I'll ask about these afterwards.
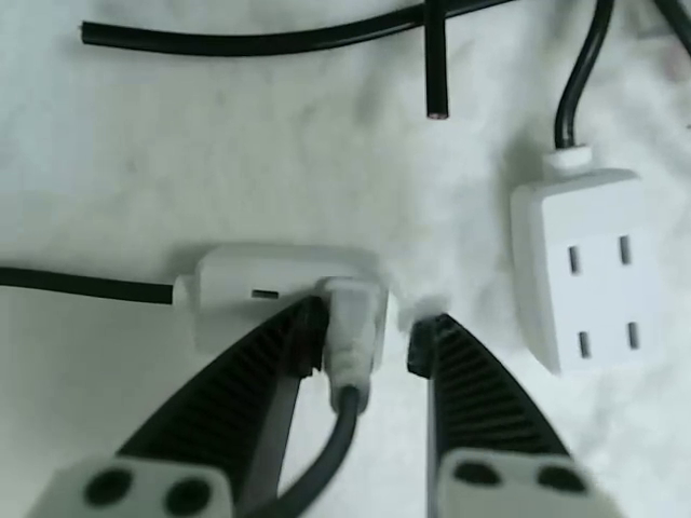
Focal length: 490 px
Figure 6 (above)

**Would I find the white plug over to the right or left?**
right

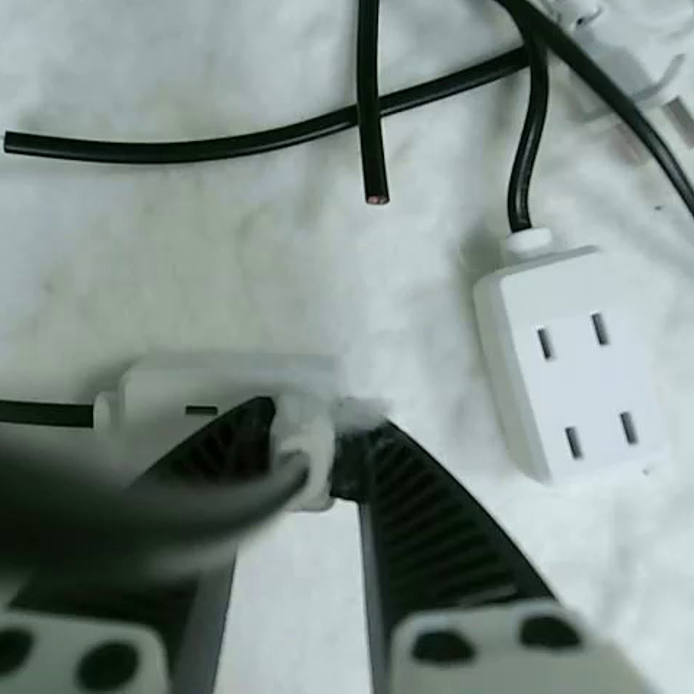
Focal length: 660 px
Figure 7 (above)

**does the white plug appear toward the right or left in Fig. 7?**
right

